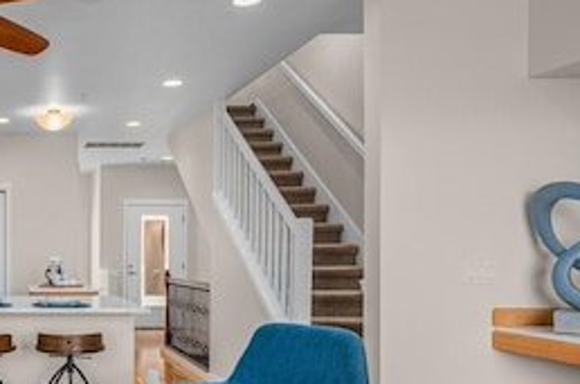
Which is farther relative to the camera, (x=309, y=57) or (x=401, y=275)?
(x=309, y=57)

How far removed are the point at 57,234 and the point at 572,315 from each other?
7.17 metres

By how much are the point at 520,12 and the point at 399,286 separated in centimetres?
154

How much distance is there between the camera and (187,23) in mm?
4838

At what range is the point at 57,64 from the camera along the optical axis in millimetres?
5687

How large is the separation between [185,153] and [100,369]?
3.68 m

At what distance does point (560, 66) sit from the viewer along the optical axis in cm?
389

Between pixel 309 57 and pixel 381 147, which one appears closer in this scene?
pixel 381 147

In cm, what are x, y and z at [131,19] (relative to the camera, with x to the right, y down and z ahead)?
(-99, -106, 471)

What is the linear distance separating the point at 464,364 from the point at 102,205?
28.4 ft

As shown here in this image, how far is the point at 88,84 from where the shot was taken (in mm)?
6384

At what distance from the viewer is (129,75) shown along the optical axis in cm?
612

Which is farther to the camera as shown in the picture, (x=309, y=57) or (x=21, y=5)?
(x=309, y=57)

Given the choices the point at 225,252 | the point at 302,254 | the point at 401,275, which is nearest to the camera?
the point at 401,275

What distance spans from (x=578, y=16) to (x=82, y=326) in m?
3.52

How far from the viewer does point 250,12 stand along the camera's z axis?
467 cm

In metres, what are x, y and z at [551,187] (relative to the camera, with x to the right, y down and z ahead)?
(1.26, -0.01, 3.82)

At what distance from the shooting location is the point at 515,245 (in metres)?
4.00

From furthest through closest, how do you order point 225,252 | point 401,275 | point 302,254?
point 225,252 > point 302,254 > point 401,275

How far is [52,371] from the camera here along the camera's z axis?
5035 millimetres

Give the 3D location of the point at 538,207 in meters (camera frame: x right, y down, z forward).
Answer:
(1.21, 0.09, 3.86)

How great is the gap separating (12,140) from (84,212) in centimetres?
126

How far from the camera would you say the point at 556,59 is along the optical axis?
3902 mm
